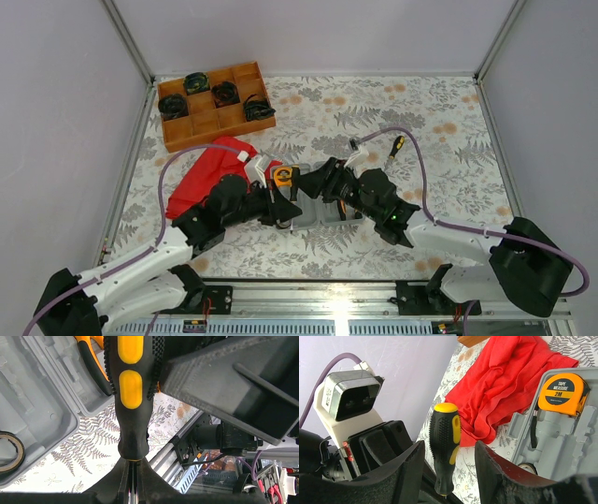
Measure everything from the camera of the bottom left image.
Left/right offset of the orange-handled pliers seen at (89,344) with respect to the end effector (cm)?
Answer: 6.2 cm to the left
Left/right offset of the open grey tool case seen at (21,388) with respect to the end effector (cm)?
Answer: 12.8 cm to the left
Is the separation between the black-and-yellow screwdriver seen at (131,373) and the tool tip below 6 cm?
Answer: No
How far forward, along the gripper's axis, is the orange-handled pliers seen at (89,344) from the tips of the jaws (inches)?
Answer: 7.2 in
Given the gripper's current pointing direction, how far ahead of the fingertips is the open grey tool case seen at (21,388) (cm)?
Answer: 9.9 cm
